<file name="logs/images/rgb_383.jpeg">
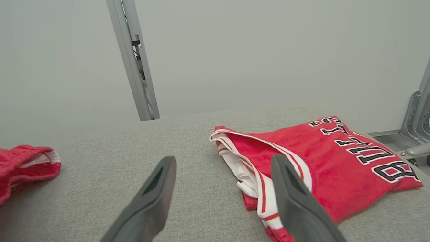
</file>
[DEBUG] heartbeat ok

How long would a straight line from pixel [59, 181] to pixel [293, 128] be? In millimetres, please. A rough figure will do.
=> I'd say 317 mm.
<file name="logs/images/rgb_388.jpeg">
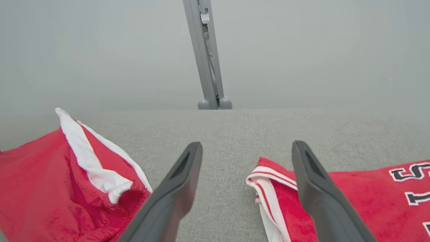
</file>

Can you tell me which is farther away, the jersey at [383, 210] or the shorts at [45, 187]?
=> The shorts is the farther one.
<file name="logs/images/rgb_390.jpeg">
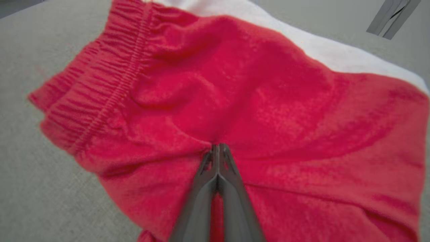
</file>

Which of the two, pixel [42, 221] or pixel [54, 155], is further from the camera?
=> The more distant is pixel [54, 155].
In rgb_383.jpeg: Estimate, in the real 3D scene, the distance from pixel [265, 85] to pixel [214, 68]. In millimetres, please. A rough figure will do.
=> Around 181 mm.
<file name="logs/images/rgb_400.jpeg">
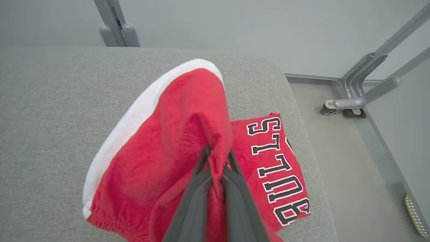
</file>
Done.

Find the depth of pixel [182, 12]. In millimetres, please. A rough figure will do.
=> Approximately 490 mm.
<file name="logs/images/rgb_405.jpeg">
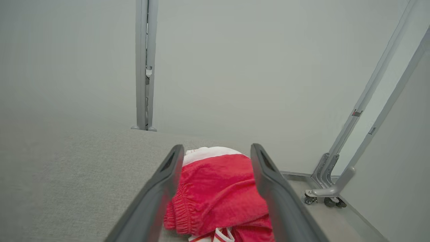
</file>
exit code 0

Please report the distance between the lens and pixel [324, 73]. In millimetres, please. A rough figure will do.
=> Maybe 719 mm.
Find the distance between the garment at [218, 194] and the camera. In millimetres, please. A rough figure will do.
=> Approximately 227 mm.
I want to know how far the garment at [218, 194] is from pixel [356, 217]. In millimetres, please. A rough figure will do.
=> It's about 978 mm.
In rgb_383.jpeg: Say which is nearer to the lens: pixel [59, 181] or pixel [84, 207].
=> Closer: pixel [84, 207]
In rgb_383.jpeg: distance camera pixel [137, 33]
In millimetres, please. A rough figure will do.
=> 650 mm, roughly.
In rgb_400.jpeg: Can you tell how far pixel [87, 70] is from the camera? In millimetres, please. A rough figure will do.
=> It's roughly 284 mm from the lens.
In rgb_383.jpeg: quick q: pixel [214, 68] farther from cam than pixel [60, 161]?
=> yes
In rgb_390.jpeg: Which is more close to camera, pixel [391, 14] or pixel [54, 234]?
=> Going with pixel [54, 234].
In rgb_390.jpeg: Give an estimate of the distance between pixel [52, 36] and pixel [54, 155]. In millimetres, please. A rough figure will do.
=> About 204 mm, straight-line.
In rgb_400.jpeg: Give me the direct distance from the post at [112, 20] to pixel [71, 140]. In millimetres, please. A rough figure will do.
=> About 448 mm apart.
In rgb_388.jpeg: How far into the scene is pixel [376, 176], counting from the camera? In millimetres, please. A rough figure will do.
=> Roughly 218 mm from the viewpoint.
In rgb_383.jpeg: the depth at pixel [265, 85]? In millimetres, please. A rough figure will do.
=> Maybe 769 mm.
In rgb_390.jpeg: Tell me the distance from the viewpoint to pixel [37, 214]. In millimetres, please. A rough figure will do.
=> Close to 93 mm.
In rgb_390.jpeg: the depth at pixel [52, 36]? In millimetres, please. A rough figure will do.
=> About 215 mm from the camera.
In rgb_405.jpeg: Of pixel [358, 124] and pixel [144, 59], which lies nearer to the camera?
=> Pretty sure it's pixel [144, 59].
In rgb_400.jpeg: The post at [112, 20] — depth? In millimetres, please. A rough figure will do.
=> Looks like 492 mm.
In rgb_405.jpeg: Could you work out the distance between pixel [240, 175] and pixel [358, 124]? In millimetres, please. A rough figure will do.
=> Best guess: 919 mm.
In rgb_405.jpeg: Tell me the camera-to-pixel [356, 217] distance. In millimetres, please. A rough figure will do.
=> 792 mm.
